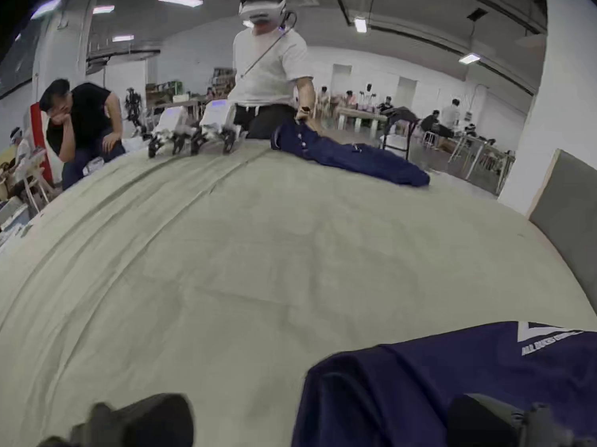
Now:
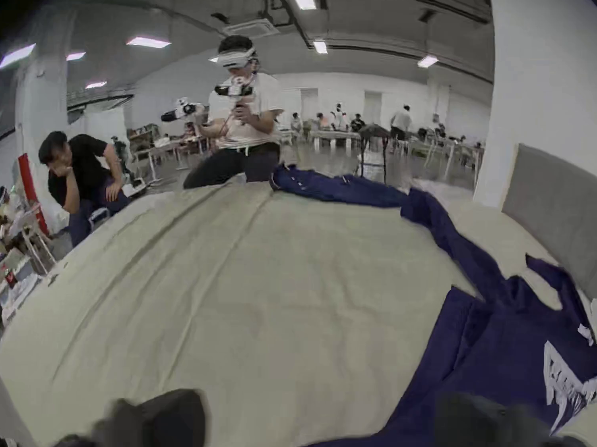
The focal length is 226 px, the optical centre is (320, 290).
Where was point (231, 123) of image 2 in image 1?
[247, 79]
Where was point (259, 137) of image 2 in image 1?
[274, 97]
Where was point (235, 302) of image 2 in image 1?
[157, 279]
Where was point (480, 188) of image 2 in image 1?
[505, 193]
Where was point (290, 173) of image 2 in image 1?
[296, 129]
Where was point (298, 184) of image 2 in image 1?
[301, 144]
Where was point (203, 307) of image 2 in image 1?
[122, 280]
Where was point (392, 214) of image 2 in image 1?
[403, 191]
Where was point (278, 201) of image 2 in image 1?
[270, 159]
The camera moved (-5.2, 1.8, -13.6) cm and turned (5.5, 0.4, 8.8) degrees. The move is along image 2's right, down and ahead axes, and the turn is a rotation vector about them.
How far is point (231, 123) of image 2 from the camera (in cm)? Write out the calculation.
Match in image 1: (247, 79)
Lens distortion: too large to triangulate
Estimated depth ~ 95.2 cm
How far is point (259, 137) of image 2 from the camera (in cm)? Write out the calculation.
Match in image 1: (274, 97)
Lens distortion: too large to triangulate
Estimated depth ~ 103.0 cm
